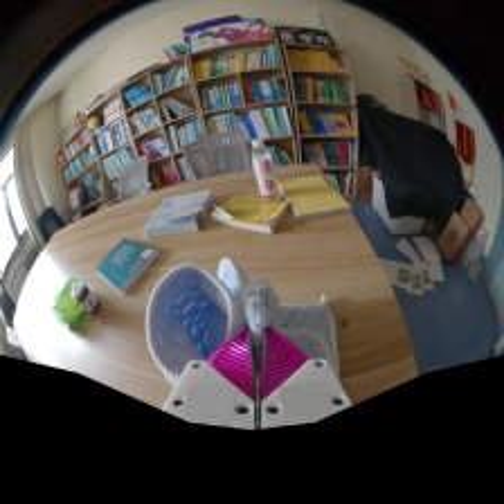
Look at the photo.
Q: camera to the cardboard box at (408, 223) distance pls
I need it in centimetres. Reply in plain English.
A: The camera sees the cardboard box at (408, 223) at a depth of 130 cm.
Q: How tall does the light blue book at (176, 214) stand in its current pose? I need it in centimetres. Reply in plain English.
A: The light blue book at (176, 214) stands 4 cm high.
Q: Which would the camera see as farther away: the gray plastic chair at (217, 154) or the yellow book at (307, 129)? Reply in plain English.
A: Of the gray plastic chair at (217, 154) and the yellow book at (307, 129), the one with the larger depth is the yellow book.
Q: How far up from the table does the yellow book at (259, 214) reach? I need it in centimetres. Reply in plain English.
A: The yellow book at (259, 214) stands 4 cm high.
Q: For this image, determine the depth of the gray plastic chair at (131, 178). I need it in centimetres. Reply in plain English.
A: The gray plastic chair at (131, 178) is at a depth of 179 cm.
